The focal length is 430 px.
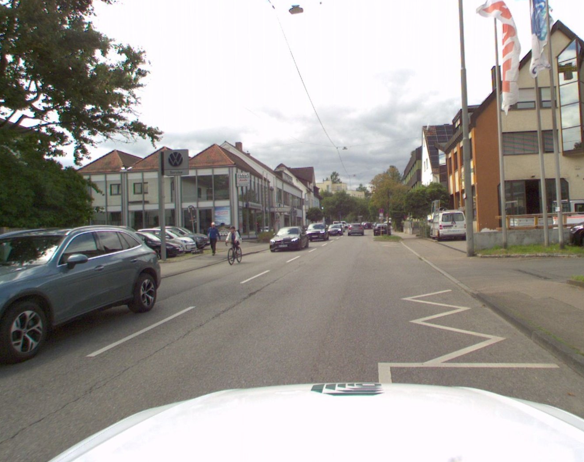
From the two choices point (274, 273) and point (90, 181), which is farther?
point (90, 181)

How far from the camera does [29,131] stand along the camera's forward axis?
537 inches

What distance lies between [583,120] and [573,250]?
612 inches

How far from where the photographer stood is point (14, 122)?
12.9 meters

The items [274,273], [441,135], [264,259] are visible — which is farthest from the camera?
[441,135]

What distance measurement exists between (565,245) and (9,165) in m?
16.8

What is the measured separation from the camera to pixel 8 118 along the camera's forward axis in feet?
41.1

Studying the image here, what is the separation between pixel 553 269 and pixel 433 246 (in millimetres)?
12142

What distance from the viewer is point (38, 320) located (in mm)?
5894

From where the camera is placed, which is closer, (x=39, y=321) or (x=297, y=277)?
(x=39, y=321)

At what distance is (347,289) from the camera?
974 centimetres

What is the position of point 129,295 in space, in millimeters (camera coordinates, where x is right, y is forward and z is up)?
(-2774, 7944, -1108)

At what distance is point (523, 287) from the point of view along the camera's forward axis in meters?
8.20

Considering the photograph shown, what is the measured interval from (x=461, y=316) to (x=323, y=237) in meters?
31.4

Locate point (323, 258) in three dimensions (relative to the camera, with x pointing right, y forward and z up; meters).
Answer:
(1.47, 18.53, -1.15)

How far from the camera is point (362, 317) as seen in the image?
6.82m

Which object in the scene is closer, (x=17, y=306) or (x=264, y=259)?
(x=17, y=306)

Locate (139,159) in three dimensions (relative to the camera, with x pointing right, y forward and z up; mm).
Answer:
(-15842, 47942, 7563)

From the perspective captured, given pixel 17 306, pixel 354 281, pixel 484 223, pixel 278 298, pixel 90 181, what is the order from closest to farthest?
pixel 17 306
pixel 278 298
pixel 354 281
pixel 90 181
pixel 484 223

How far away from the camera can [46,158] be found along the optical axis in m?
11.8

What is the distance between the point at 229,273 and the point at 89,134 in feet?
21.8

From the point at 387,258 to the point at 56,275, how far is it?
13.9 meters

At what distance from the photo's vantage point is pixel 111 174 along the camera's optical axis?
40.9 m
